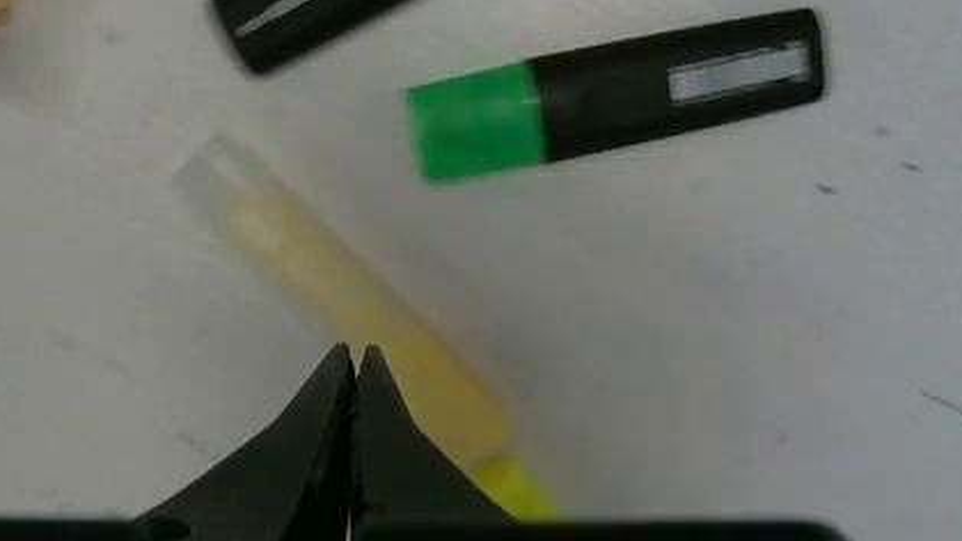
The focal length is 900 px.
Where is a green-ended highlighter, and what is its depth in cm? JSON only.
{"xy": [562, 106], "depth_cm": 22.4}
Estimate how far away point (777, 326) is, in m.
0.251
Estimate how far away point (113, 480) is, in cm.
28.6
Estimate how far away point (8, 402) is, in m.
0.282
